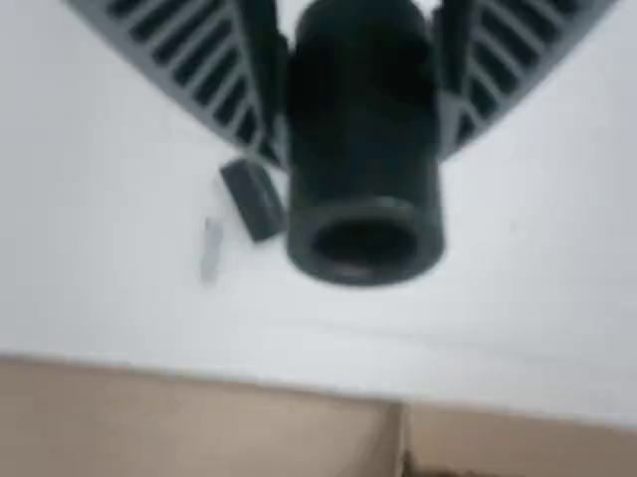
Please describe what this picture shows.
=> A gripper with a dark hollow cylinder between its fingers is seen above a white surface, on which a small dark object lies, with a brown area along the bottom edge.
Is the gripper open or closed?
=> The gripper appears to be closed around a dark cylinder.
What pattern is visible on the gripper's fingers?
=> Parallel ribs or slats
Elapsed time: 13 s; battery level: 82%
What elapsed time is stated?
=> 13 s
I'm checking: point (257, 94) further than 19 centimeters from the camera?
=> No
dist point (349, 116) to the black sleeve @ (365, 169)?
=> 1.1 centimeters
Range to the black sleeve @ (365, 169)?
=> 7.7 centimeters
